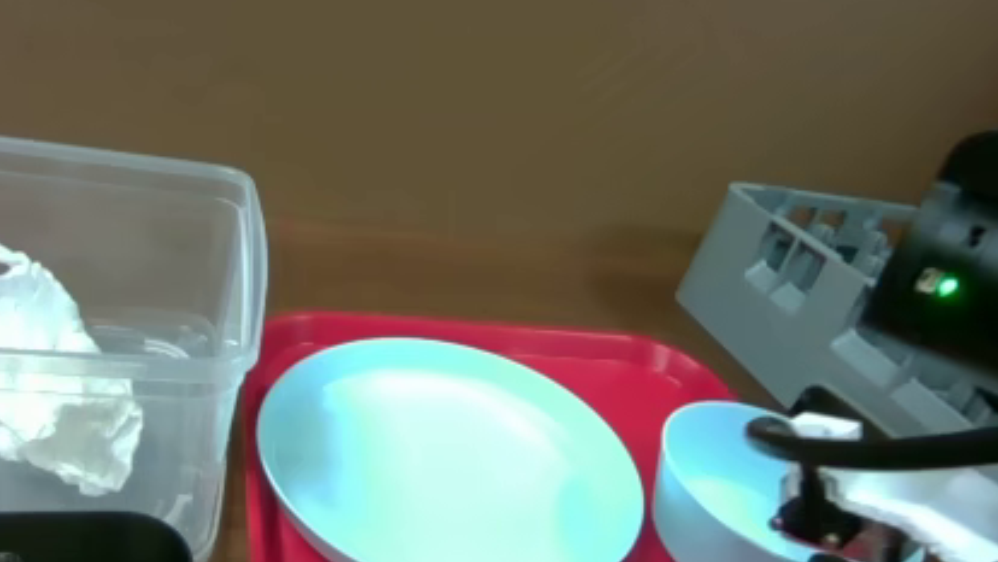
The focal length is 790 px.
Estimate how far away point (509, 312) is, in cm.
56.0
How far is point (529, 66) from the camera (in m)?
0.600
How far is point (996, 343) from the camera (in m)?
0.196
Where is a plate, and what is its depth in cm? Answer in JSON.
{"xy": [454, 476], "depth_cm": 38.4}
